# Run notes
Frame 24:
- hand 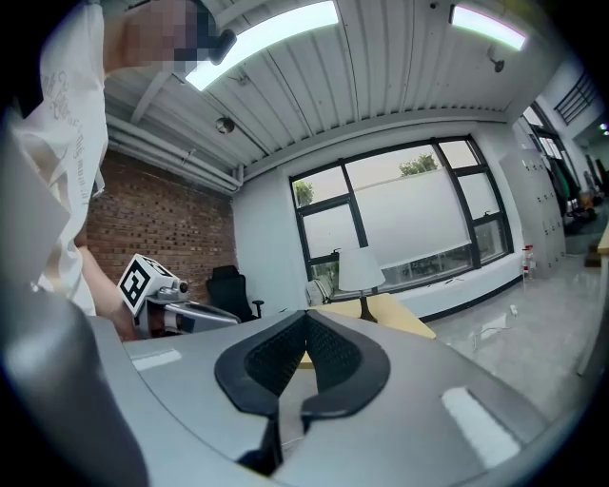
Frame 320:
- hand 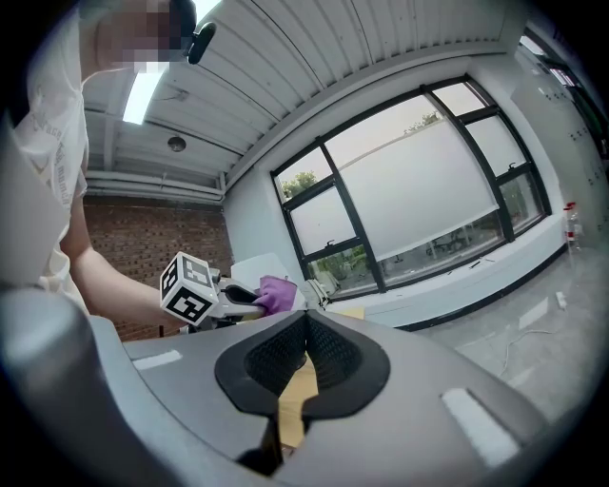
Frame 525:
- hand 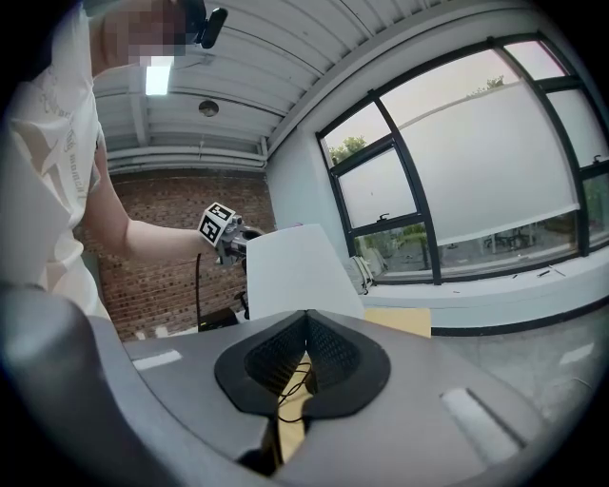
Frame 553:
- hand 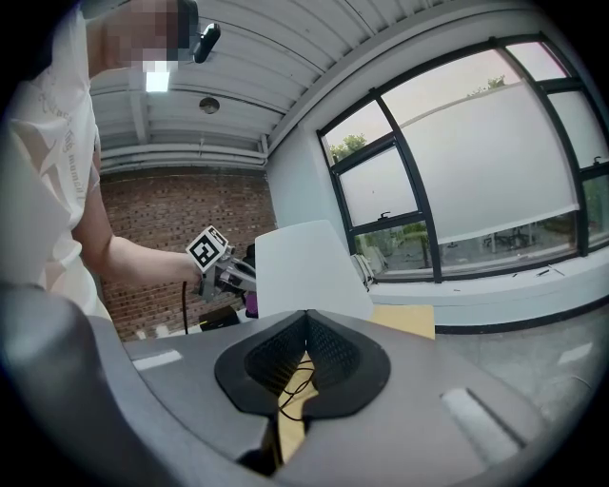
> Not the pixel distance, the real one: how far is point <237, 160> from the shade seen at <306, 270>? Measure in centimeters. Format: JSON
{"result_cm": 227}
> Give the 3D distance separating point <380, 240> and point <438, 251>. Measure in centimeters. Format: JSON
{"result_cm": 64}
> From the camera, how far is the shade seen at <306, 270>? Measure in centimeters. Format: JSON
{"result_cm": 18}
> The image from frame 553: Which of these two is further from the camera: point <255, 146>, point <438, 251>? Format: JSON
{"result": "point <255, 146>"}
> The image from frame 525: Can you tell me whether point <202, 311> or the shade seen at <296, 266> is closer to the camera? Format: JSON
{"result": "shade seen at <296, 266>"}
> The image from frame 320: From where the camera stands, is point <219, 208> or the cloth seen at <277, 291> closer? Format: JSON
{"result": "cloth seen at <277, 291>"}
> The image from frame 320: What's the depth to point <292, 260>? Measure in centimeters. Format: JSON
{"result_cm": 191}
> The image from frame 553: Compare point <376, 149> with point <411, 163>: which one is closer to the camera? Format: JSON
{"result": "point <411, 163>"}
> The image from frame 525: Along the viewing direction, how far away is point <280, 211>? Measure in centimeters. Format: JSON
{"result_cm": 226}
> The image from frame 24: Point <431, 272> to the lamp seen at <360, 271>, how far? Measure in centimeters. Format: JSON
{"result_cm": 198}
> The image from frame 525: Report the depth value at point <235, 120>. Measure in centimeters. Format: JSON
{"result_cm": 148}
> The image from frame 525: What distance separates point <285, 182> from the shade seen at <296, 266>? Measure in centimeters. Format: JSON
{"result_cm": 211}
